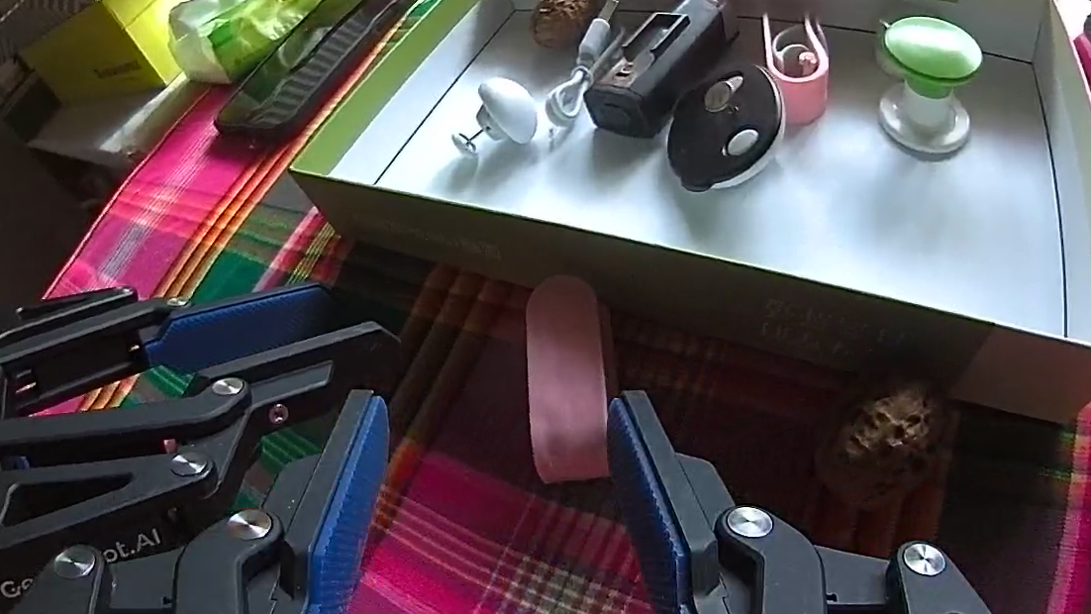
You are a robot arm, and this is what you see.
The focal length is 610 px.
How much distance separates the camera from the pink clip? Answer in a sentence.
The camera sees the pink clip at a depth of 13.4 centimetres.
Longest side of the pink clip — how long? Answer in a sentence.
The estimated length of the pink clip is 4.9 centimetres.
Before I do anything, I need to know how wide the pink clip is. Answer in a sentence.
In reality, the pink clip is 2.0 centimetres wide.
